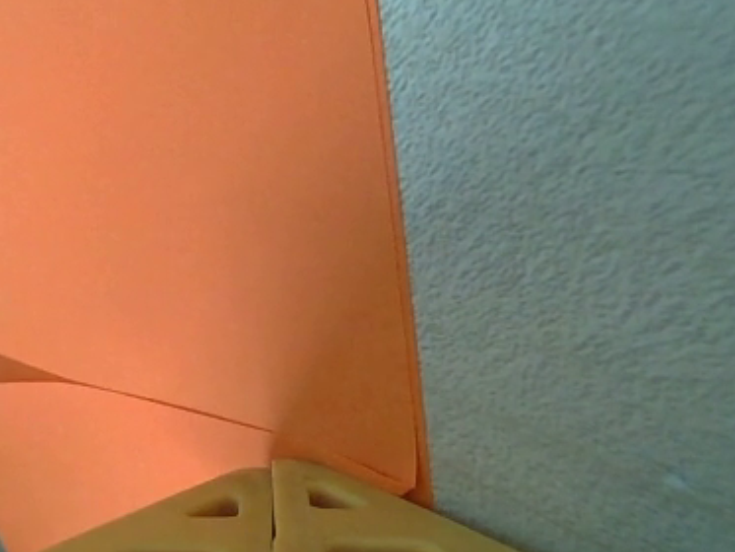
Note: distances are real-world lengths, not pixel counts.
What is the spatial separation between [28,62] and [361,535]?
69mm

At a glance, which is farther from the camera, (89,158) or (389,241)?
(89,158)

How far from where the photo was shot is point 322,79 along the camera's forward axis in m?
0.07

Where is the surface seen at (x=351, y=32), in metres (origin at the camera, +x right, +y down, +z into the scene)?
(-0.001, -0.020, 0.064)

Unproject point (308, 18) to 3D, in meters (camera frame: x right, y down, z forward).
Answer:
(-0.005, -0.022, 0.066)

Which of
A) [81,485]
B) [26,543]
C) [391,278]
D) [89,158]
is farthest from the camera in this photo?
[26,543]

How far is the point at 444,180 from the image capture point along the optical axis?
0.210 ft

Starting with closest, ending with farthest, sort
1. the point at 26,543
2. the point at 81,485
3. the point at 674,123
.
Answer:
the point at 674,123 < the point at 81,485 < the point at 26,543

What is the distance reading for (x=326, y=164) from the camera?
7.2cm

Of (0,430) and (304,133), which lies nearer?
(304,133)

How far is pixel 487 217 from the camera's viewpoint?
6.3 cm

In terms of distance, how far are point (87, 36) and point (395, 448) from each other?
57 millimetres

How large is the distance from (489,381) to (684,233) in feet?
0.07

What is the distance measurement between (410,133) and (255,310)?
1.25 inches

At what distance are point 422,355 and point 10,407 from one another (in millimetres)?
95

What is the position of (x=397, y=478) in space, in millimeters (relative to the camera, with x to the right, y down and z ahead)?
(3, 21, 83)

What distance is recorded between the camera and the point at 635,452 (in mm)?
64

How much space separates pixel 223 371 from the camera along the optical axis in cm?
9.5

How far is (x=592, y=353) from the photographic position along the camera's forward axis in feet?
0.21

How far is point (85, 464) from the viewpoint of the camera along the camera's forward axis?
0.13 metres

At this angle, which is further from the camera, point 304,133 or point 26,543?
point 26,543

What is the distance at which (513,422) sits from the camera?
0.230ft

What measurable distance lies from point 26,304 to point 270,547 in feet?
0.22
